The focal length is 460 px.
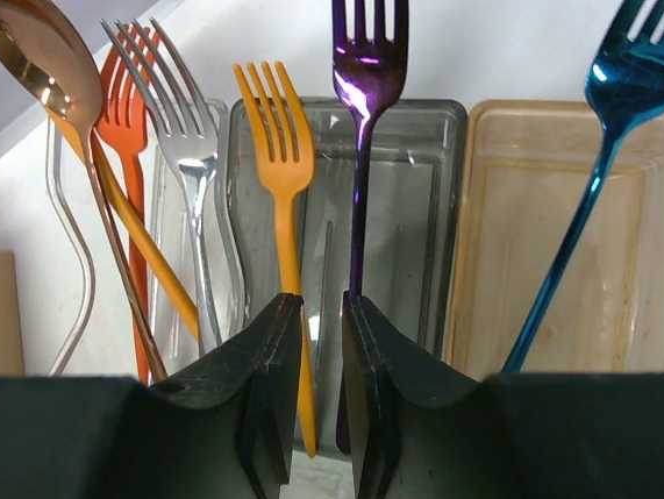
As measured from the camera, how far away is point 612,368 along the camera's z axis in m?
0.19

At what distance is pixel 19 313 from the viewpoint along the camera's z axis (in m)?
0.26

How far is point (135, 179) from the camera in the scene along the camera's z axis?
183mm

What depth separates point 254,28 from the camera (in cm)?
22.6

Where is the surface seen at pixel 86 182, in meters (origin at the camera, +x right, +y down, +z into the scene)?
(-0.135, -0.037, 0.247)

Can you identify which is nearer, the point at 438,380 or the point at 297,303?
the point at 438,380

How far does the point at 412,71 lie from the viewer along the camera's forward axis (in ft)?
0.68

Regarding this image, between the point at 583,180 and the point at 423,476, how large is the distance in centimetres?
17.4

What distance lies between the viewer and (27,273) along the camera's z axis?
26.0 cm

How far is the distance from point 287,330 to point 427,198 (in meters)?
0.12

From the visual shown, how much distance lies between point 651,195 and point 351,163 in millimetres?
125

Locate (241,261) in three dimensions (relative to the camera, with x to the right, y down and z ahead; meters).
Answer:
(-0.035, 0.004, 0.177)

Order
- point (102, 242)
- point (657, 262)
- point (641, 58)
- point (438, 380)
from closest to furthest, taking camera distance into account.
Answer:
point (438, 380) < point (641, 58) < point (657, 262) < point (102, 242)

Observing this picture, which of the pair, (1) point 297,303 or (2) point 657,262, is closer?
(1) point 297,303

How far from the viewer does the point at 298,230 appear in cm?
21.7

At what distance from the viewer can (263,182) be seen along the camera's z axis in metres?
0.17

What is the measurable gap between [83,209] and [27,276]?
2.19 inches

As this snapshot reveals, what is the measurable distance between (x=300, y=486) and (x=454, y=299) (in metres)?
0.14

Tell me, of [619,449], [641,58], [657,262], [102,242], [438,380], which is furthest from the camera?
[102,242]

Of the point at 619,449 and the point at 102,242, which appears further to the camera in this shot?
the point at 102,242

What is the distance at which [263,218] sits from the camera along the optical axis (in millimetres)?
170

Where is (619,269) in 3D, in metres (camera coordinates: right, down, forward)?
(0.118, 0.008, 0.190)

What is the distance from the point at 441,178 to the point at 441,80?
0.144 ft
